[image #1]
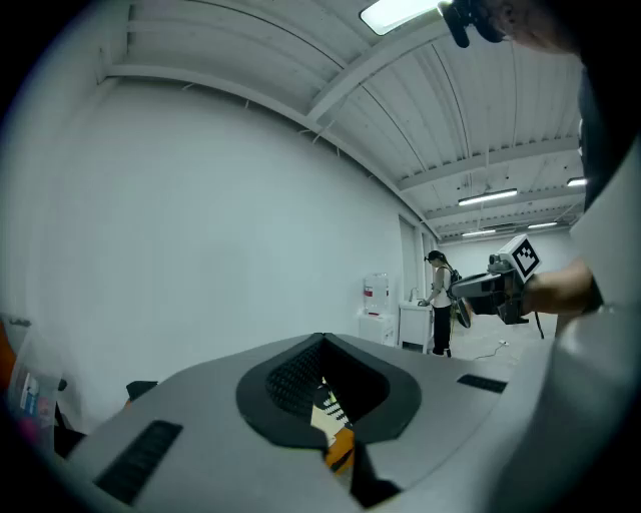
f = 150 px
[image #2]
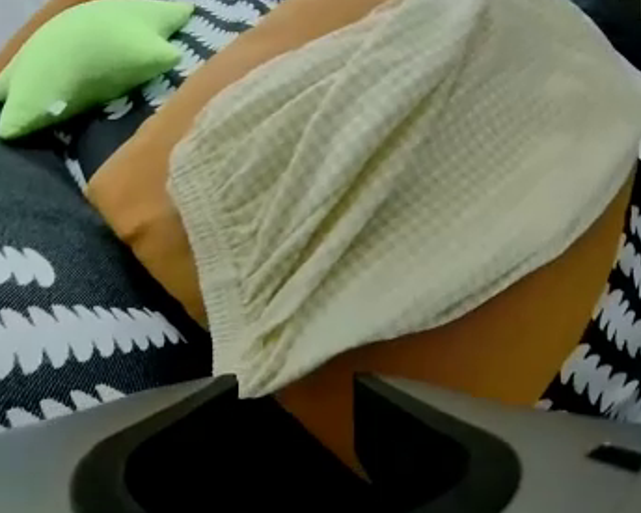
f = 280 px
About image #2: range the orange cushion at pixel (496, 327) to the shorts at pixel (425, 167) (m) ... 0.09
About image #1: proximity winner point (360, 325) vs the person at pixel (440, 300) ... point (360, 325)
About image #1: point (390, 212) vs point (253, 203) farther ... point (390, 212)
